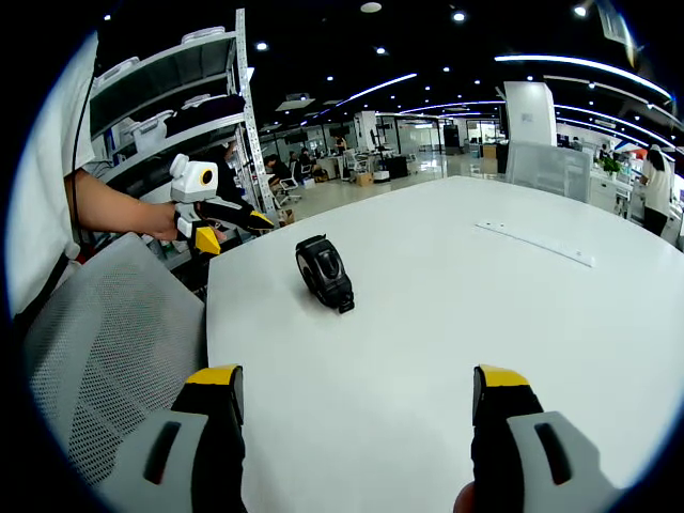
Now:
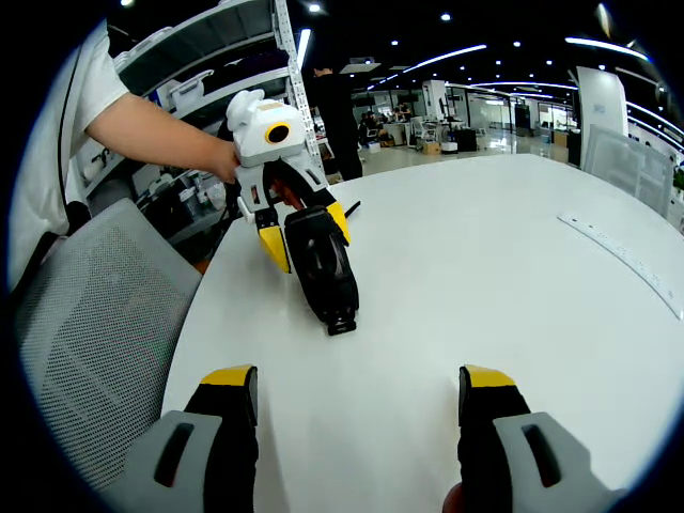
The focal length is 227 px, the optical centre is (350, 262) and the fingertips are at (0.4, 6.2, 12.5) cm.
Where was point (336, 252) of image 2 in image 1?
[338, 262]
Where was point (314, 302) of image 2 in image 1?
[328, 301]
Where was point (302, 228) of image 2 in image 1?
[317, 247]
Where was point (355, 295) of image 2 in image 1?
[351, 295]
